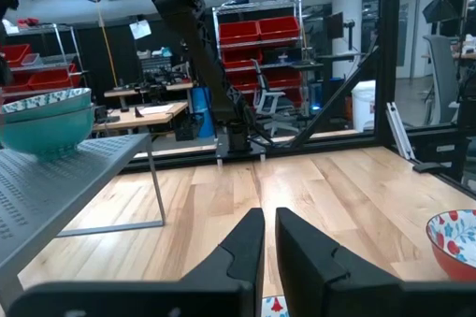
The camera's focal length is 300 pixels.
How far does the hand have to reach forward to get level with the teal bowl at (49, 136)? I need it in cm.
23.6 centimetres
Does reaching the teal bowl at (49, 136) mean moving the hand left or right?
Left
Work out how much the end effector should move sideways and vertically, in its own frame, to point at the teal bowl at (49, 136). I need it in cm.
Left: 23.2 centimetres, then down: 2.4 centimetres
